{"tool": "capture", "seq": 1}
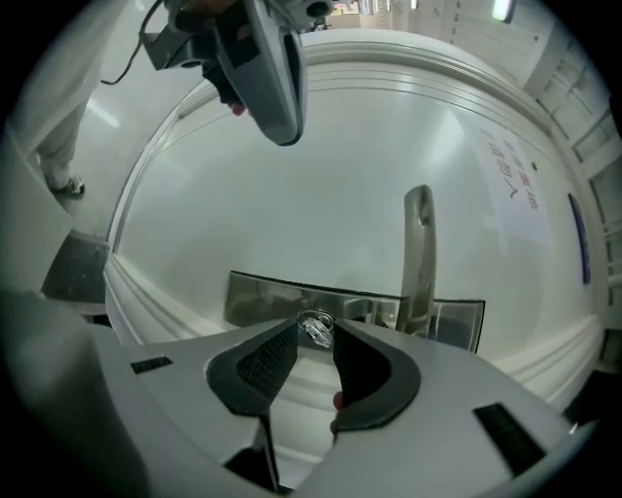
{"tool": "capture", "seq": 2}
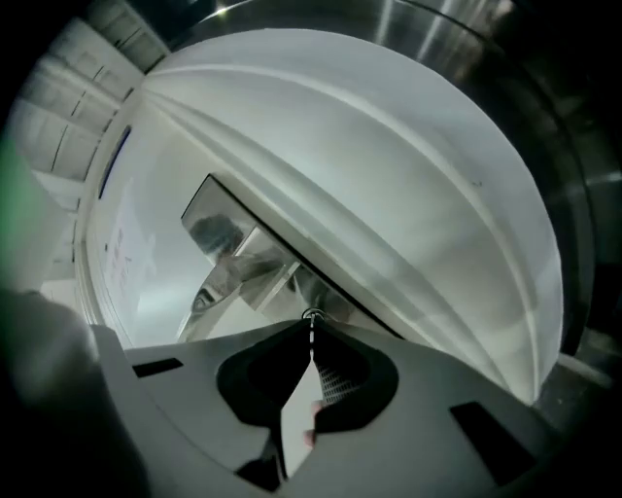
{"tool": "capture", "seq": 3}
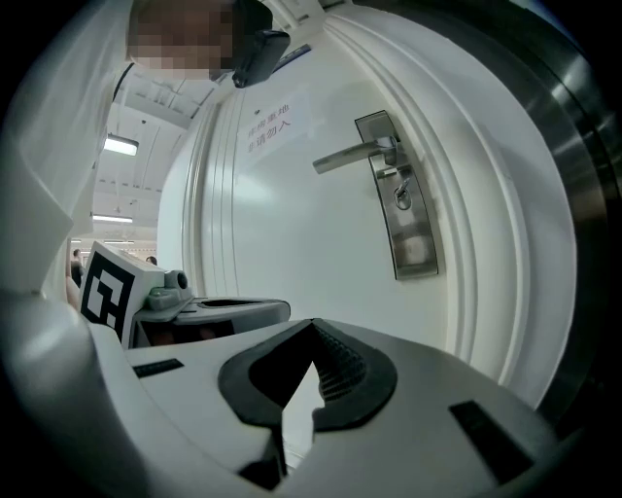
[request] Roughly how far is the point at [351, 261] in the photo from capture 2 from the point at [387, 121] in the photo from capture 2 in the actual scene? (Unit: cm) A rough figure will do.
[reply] 10
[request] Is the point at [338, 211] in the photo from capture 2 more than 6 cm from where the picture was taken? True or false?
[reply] true
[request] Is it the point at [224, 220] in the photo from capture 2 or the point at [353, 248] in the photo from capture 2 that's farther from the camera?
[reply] point at [224, 220] in the photo from capture 2
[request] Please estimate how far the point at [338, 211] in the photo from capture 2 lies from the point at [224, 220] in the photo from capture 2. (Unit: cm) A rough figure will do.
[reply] 12
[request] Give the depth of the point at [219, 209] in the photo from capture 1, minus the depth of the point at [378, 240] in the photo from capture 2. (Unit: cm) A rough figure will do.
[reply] 11
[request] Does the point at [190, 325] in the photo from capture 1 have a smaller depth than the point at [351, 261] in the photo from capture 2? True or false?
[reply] false
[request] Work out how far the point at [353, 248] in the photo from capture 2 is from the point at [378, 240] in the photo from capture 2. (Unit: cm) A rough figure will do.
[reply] 2
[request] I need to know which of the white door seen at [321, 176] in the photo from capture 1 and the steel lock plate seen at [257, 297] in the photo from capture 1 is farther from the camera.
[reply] white door
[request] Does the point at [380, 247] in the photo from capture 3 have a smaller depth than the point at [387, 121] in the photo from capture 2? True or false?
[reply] false
